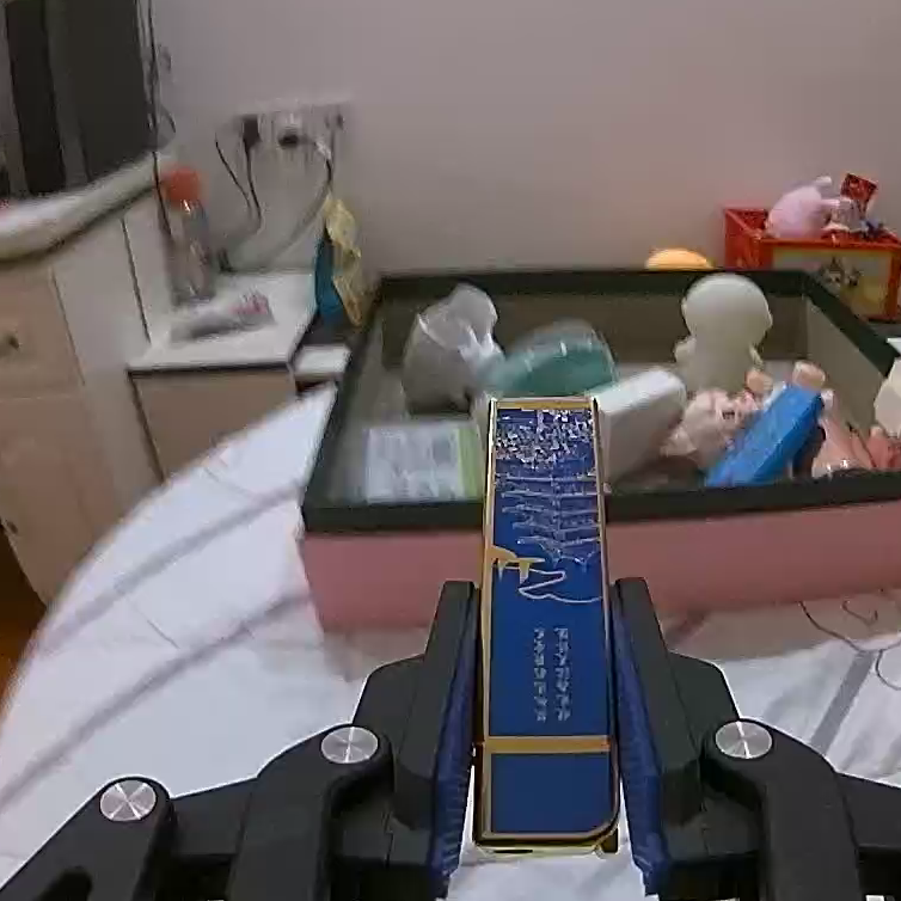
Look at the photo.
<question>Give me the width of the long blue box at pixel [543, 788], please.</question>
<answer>about 18 mm</answer>
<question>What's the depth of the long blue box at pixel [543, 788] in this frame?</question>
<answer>about 91 mm</answer>
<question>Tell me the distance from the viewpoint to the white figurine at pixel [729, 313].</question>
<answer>about 383 mm</answer>
